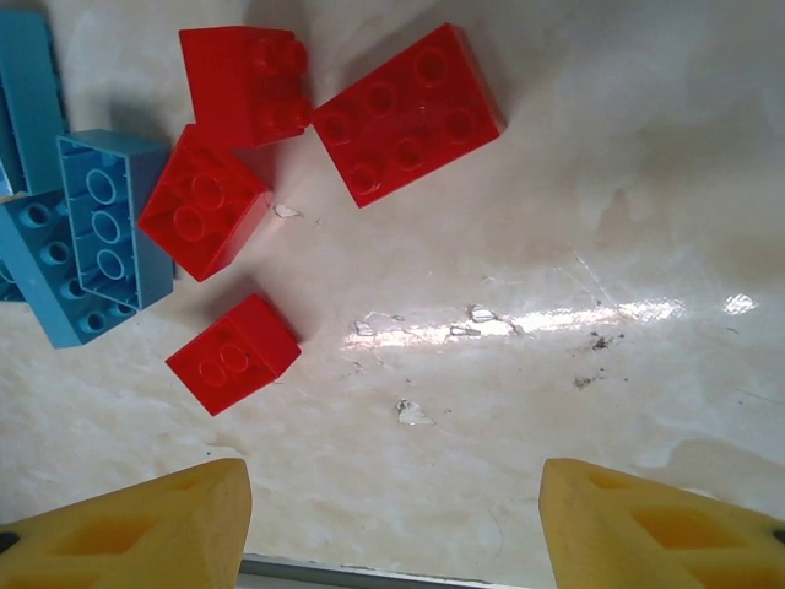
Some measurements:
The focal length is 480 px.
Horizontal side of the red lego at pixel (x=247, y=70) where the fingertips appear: right
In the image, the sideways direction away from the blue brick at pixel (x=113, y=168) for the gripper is right.
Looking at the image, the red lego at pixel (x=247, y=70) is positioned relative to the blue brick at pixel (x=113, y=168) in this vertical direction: up.
